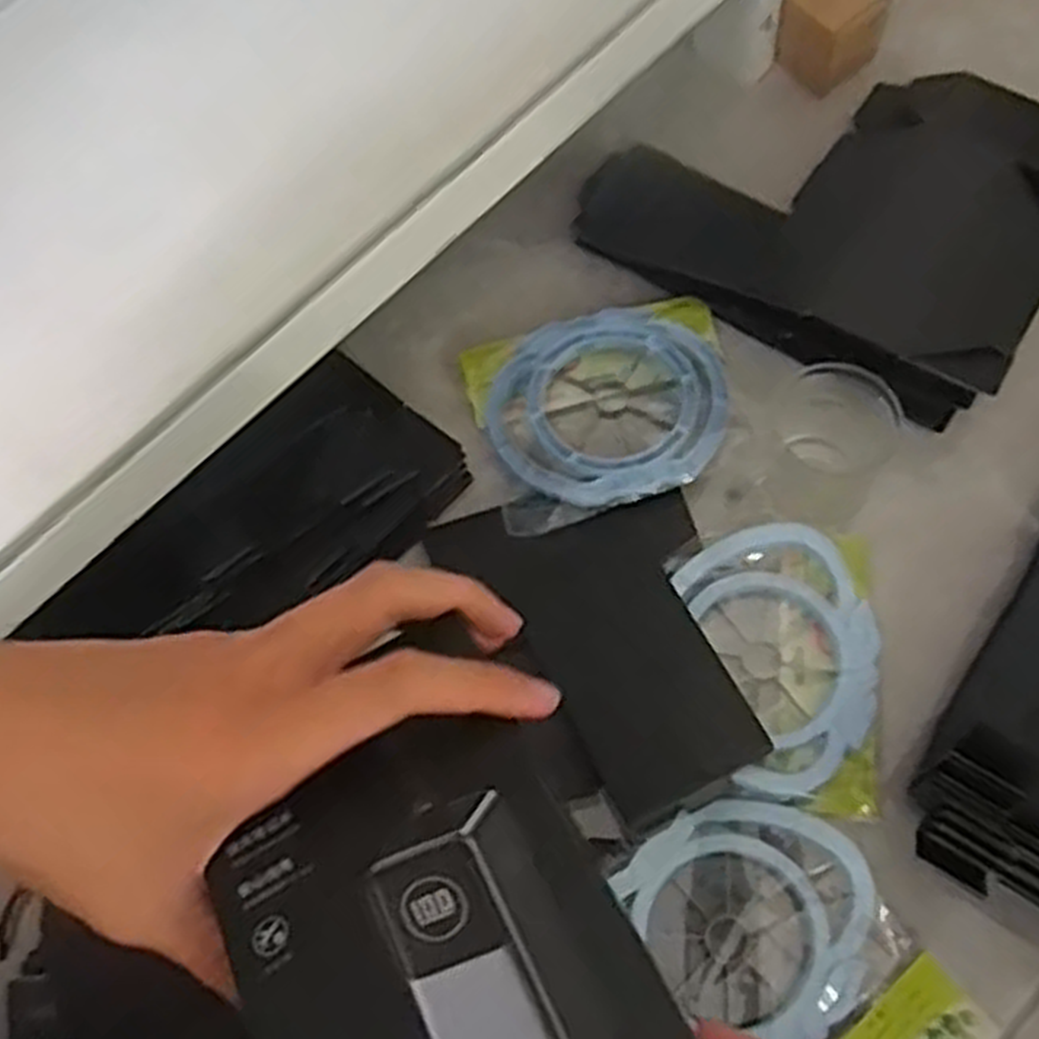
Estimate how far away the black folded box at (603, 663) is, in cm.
65.1
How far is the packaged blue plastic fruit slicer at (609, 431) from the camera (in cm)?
72.3
